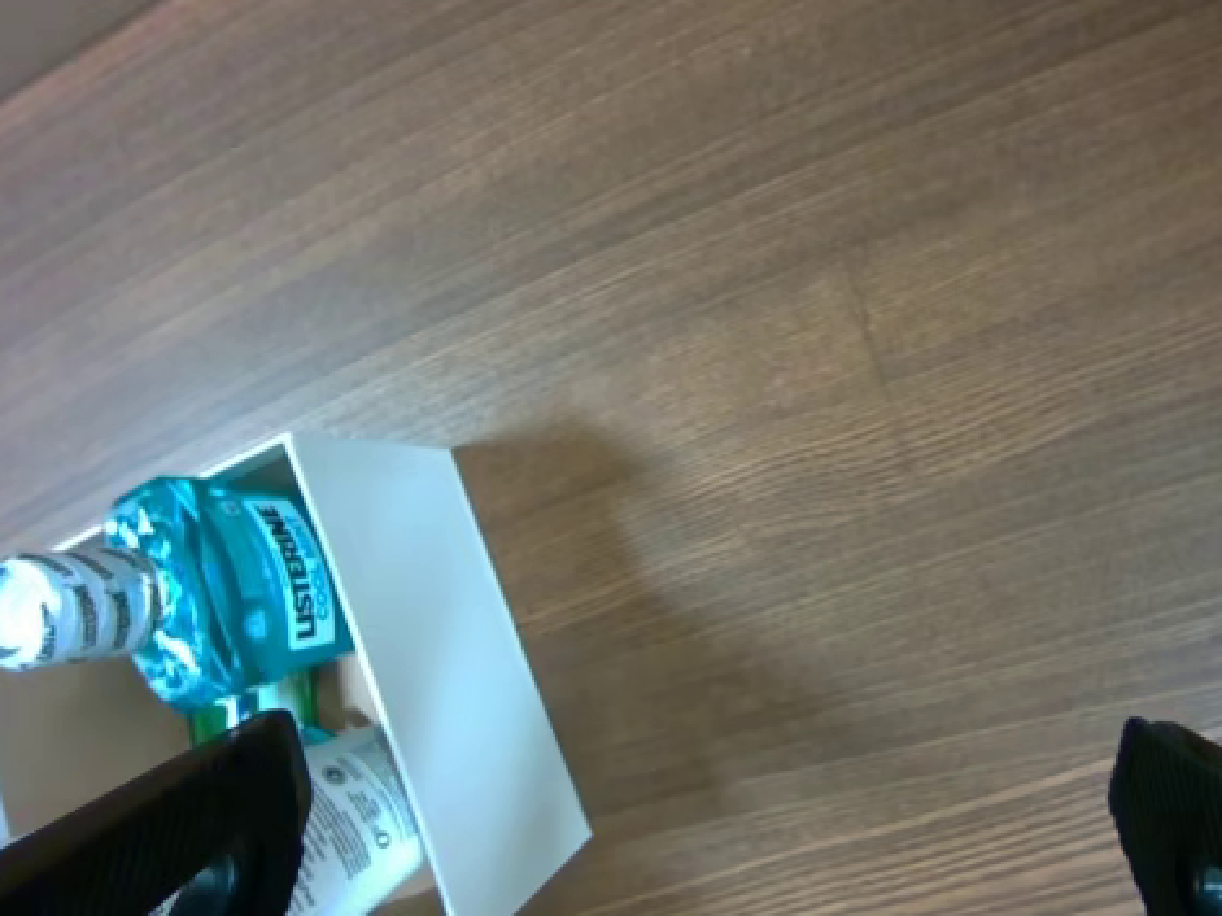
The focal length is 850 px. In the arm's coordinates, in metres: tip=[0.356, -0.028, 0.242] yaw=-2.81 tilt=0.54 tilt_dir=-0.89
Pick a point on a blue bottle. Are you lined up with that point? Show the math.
Blue bottle: at (201, 595)
Going straight down, the gripper lands at: (860, 579)
Offset right in the image ≈ -0.196 m
Offset up in the image ≈ -0.001 m
Image right, in the arm's axes = (cos(yaw), sin(yaw)) = (cos(-2.81), sin(-2.81)) = (-0.946, -0.326)
Image up, in the arm's axes = (-sin(yaw), cos(yaw)) = (0.326, -0.946)
Move = offset right * image right + offset up * image up = -0.196 * (-0.946, -0.326) + (-0.001) * (0.326, -0.946) = (0.185, 0.065) m
New position = tip + move = (0.356, -0.028) + (0.185, 0.065) = (0.541, 0.037) m
Length of the move = sqrt(0.185^2 + 0.065^2) = 0.196 m
Lined up (within 0.02 m)? 0.196 >= 0.02, so no
